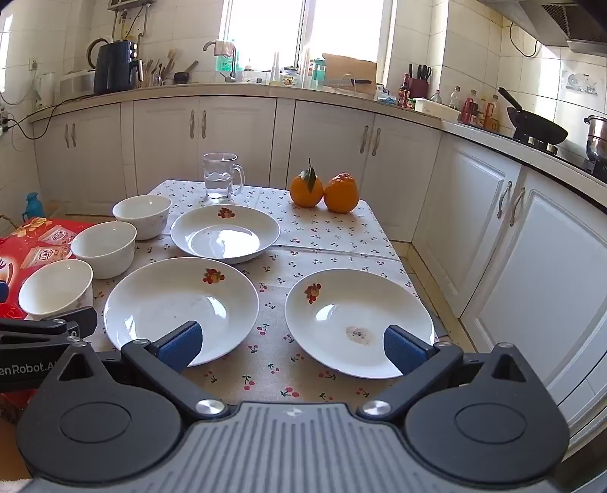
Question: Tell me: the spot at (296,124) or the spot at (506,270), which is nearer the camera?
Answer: The spot at (506,270)

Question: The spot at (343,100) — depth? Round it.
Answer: 111cm

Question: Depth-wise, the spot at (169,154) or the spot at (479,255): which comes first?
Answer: The spot at (479,255)

